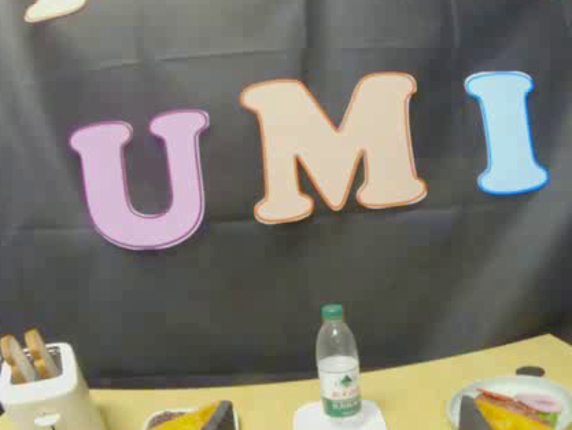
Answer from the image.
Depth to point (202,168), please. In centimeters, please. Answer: Estimated at 85.1 centimeters.
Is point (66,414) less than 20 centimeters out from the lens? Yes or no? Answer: no
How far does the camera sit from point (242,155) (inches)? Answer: Its depth is about 33.4 inches.
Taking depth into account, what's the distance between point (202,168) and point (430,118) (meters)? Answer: The distance is about 0.459 meters.
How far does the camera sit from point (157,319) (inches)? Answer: Roughly 34.6 inches.
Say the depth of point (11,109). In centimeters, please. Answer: It's roughly 83.6 centimeters from the lens.
